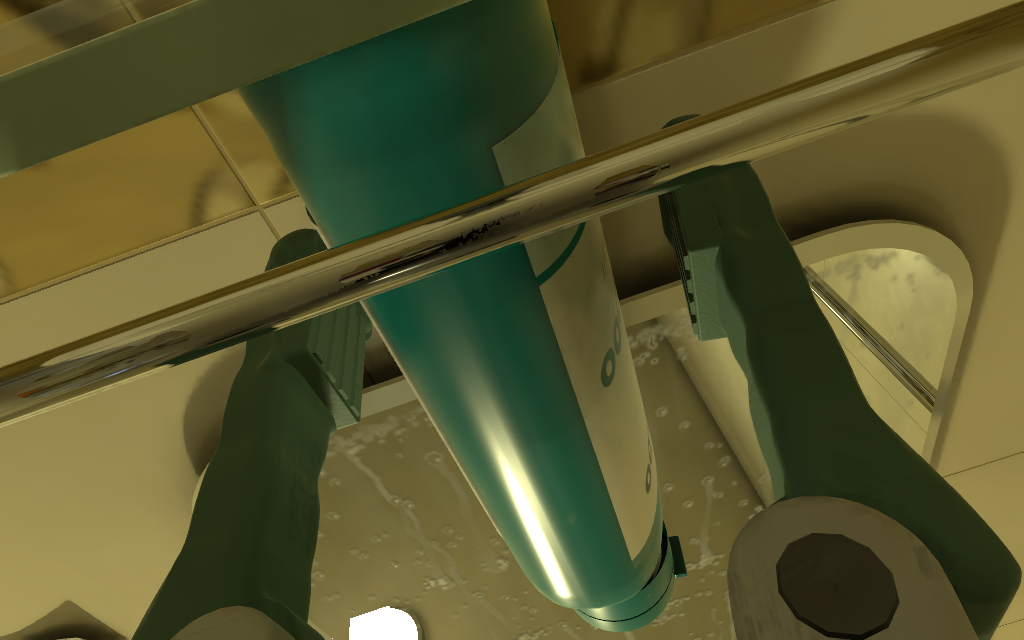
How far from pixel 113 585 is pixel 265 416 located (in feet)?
0.788

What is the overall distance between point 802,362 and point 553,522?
0.218 feet

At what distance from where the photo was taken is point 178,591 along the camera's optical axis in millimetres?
75

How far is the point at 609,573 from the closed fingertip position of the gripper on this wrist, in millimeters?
82

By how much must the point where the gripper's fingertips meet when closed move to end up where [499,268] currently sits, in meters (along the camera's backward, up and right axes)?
(0.053, -0.012, 0.001)

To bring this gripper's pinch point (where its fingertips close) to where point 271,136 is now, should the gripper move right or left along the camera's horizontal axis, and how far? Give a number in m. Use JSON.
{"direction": "left", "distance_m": 0.027}

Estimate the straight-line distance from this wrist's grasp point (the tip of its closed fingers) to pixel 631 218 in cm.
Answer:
7.4

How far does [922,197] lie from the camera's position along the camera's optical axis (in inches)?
8.24

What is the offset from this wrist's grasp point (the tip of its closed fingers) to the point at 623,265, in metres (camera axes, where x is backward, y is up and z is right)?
(-0.071, 0.000, 0.041)

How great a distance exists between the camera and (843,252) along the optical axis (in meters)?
0.198

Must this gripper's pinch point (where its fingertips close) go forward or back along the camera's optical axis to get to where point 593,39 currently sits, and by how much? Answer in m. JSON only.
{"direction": "forward", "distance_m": 0.024}

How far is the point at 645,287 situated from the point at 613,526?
105 mm

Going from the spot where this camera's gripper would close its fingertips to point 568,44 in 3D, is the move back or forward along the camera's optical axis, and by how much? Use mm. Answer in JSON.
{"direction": "forward", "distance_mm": 24}

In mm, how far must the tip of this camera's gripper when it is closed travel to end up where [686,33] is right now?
81

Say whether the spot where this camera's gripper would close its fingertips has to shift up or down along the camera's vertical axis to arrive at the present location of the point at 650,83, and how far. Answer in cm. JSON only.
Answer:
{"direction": "up", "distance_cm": 4.8}

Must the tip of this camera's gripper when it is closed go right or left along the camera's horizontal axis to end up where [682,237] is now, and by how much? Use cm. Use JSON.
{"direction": "right", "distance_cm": 3.1}

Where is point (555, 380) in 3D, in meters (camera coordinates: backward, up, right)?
(-0.097, -0.010, 0.007)

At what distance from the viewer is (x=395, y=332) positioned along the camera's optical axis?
9.2 cm

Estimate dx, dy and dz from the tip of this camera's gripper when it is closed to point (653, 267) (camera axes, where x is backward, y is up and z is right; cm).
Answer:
(-7.4, -0.1, 5.2)

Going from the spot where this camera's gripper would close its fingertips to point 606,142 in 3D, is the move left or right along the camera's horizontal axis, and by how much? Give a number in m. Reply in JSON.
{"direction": "right", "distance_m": 0.031}
